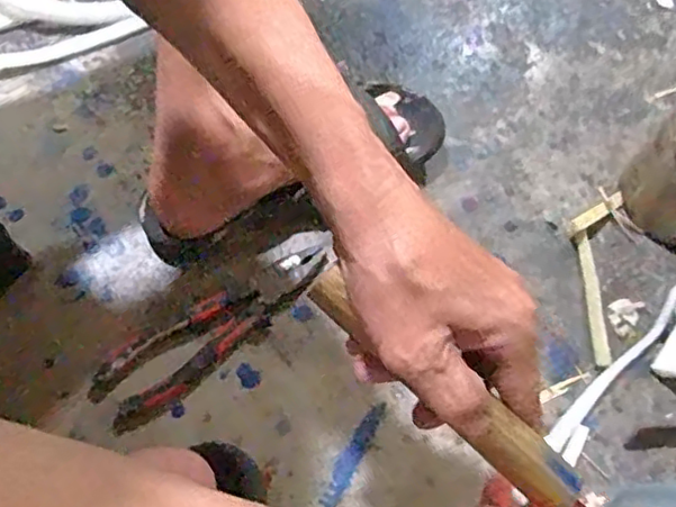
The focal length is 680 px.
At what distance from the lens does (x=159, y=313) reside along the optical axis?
55.0 cm

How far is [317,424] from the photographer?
1.702ft

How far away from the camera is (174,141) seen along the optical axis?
50.1 cm

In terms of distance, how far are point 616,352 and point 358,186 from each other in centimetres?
37.4

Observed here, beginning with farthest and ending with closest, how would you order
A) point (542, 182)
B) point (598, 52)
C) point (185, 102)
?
point (598, 52)
point (542, 182)
point (185, 102)

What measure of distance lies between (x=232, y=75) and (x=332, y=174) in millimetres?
62

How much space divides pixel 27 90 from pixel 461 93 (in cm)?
41.0

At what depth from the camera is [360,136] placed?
284mm

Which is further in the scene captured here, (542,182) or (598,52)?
(598,52)

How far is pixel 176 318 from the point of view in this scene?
1.798ft

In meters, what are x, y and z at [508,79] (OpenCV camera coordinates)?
(0.162, -0.166, 0.674)

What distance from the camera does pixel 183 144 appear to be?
1.646ft

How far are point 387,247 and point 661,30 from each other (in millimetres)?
568

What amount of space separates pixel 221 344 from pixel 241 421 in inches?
2.49

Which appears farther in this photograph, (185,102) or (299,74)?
(185,102)

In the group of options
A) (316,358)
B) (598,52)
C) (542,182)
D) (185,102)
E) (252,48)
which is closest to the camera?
(252,48)

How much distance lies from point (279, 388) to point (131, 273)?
16.0 centimetres

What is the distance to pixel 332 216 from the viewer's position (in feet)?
0.955

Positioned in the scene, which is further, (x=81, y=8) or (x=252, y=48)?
(x=81, y=8)

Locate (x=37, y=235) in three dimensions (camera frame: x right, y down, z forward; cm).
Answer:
(-25.9, -1.5, 57.4)

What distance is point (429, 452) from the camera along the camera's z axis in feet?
1.707

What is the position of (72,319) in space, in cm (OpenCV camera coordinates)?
(-21.7, 5.4, 54.2)

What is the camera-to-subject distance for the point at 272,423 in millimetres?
518
